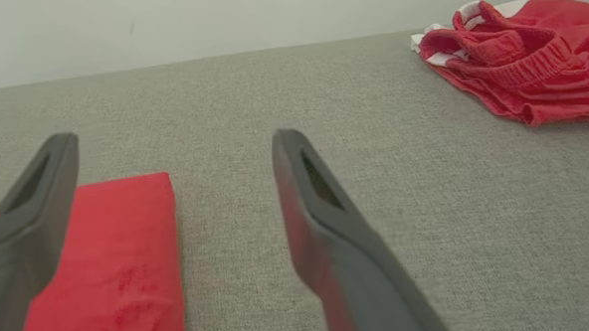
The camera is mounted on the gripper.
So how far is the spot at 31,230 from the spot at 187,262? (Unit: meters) Approximately 0.173 meters
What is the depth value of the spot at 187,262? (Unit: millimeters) Approximately 246 millimeters
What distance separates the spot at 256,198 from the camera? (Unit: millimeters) Approximately 282 millimeters
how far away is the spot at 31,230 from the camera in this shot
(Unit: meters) Approximately 0.078 meters
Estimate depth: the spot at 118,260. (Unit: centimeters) Approximately 21.2 centimeters
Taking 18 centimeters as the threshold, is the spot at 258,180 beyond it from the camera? Yes
